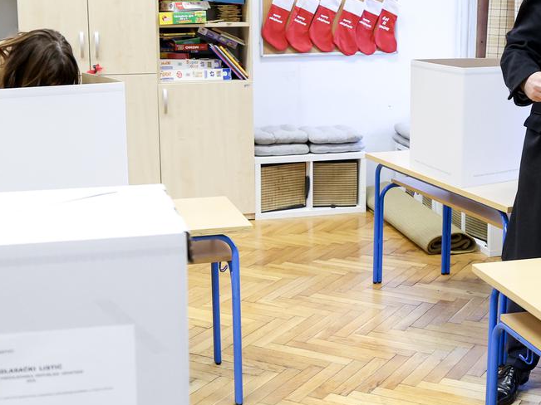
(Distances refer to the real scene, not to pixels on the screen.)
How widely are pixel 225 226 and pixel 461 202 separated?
1.19 m

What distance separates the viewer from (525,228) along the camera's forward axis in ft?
9.90

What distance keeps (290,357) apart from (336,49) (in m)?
2.93

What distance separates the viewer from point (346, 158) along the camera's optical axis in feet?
19.0

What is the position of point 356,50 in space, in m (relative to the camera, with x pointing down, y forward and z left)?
(-1.04, 6.10, -0.59)

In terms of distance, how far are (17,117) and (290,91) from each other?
14.1ft

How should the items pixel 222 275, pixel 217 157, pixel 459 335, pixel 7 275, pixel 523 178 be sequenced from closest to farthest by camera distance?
1. pixel 7 275
2. pixel 523 178
3. pixel 459 335
4. pixel 222 275
5. pixel 217 157

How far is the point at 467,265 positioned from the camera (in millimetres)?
4779

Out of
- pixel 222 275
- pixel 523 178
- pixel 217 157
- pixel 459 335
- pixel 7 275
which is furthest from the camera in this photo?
pixel 217 157

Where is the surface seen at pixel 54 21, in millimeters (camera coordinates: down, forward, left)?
(-1040, 5259, 1222)

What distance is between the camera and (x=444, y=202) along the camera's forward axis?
3.85m

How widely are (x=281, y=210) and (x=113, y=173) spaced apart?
381 centimetres

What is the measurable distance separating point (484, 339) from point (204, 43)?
2.82m

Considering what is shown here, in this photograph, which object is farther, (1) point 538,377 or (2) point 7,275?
(1) point 538,377

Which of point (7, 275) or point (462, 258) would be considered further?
point (462, 258)

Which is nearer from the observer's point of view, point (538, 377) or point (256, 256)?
point (538, 377)

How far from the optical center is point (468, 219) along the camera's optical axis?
5.14 m

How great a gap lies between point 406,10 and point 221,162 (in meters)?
1.72

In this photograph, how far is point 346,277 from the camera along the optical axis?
4.64 meters

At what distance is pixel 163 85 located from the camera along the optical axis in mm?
5481

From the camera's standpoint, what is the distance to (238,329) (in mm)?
3281

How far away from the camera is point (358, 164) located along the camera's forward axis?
588 centimetres

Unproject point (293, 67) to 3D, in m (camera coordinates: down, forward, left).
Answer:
(-0.91, 6.07, -0.16)
